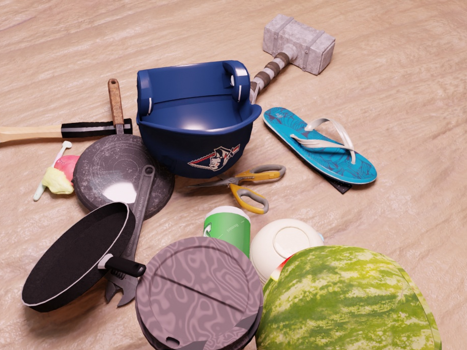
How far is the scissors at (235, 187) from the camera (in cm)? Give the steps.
Opposite edges: (191, 187), (275, 164)
Real size parallel to the image plane ~ 17.4 cm
Apparent size = sqrt((275 - 191)**2 + (187 - 164)**2) = 87 px
Focal length ~ 460 px
Distance from the camera = focal length * real size / apparent size = 460 * 17.4 / 87 = 92.0 cm
